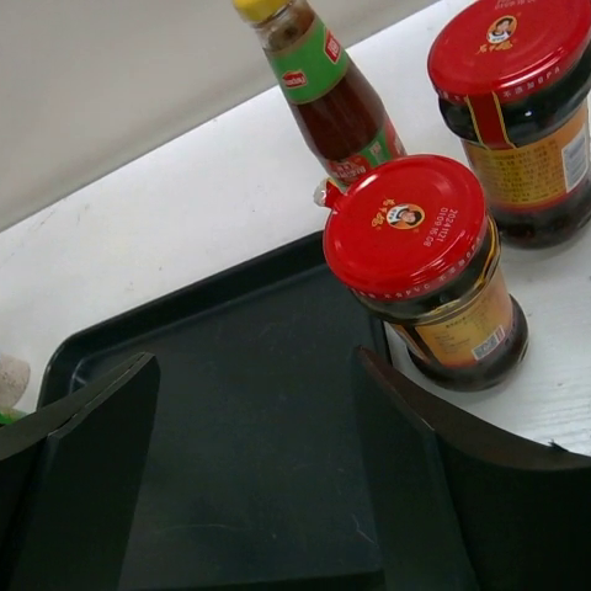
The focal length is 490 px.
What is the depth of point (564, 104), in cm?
20.5
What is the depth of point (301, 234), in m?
0.407
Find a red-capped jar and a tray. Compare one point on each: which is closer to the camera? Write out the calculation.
Red-capped jar: pixel (511, 62), depth: about 19.9 cm
Tray: pixel (255, 495), depth: about 31.8 cm
Depths: 19.9 < 31.8
Answer: red-capped jar
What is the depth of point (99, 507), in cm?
10.0
